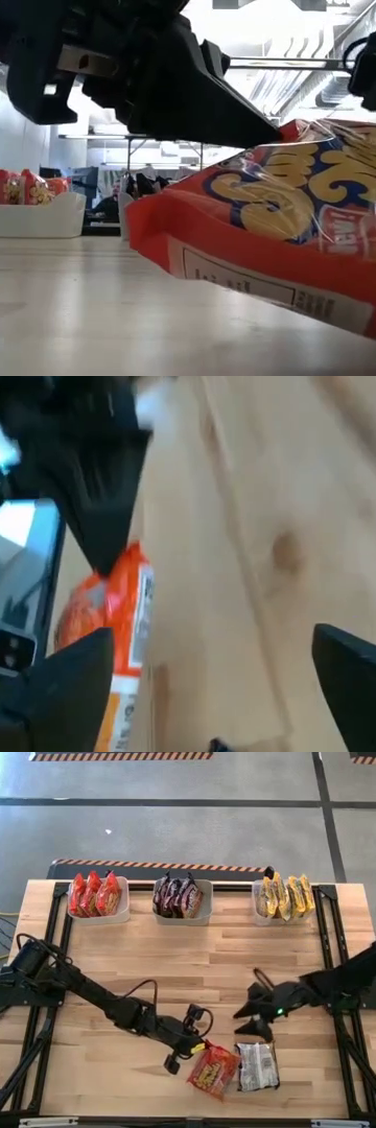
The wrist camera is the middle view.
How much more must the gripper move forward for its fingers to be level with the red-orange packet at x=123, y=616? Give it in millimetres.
70 millimetres.
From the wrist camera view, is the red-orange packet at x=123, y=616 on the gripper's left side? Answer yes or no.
Yes.
